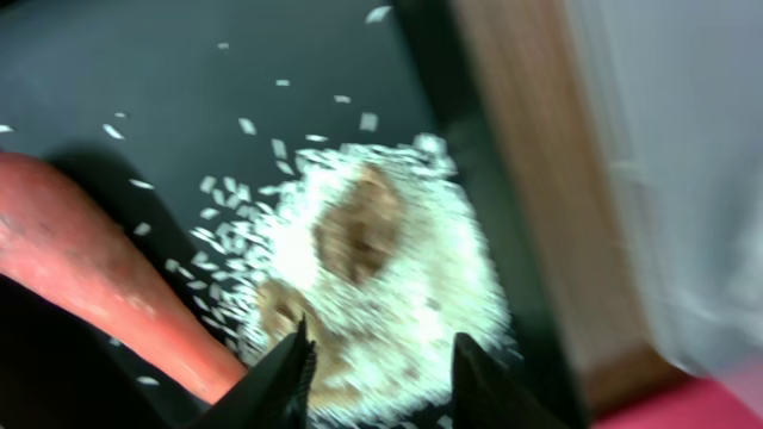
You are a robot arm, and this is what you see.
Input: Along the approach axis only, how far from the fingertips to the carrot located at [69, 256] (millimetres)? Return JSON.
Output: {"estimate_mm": 38}
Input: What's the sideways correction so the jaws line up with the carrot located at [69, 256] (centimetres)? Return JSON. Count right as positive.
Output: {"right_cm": -10.4}
